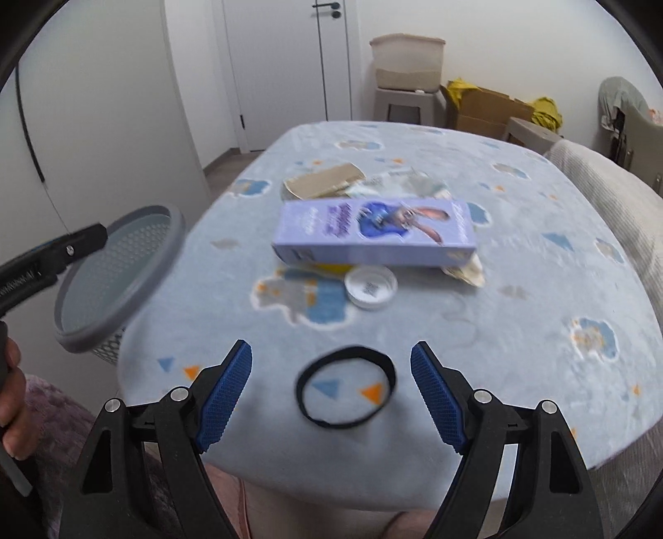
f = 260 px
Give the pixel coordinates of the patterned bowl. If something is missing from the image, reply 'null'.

null

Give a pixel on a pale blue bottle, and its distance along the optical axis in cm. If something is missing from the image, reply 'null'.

null

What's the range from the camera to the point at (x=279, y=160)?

approx. 40.0 cm

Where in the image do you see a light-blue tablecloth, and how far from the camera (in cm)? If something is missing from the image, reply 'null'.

(x=518, y=332), 16.3 cm

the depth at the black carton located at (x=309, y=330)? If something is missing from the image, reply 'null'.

null

